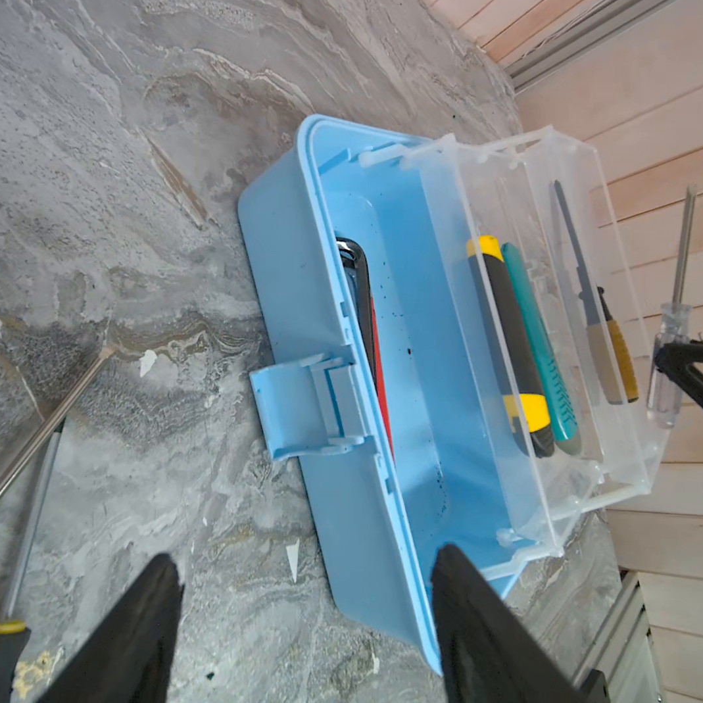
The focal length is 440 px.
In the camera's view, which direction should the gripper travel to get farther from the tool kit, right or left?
left
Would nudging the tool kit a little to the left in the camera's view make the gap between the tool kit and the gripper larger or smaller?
smaller
